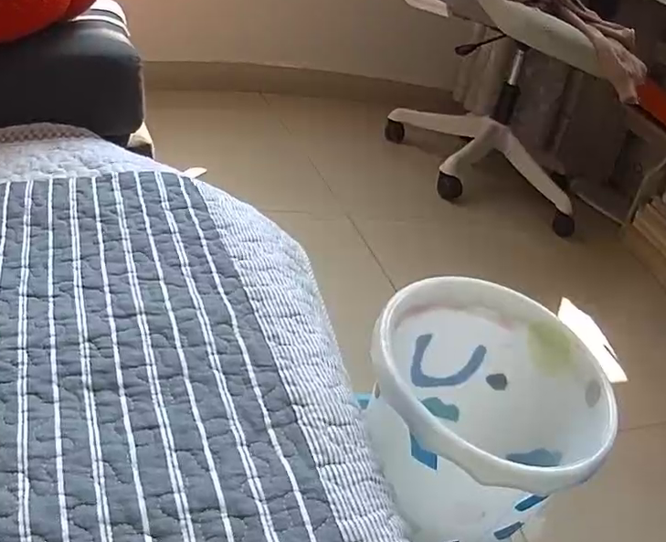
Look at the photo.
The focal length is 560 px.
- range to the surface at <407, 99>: 1.88 metres
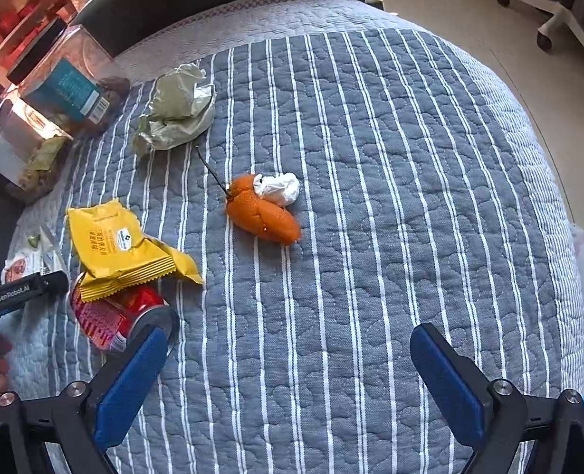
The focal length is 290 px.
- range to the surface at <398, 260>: 0.19 metres
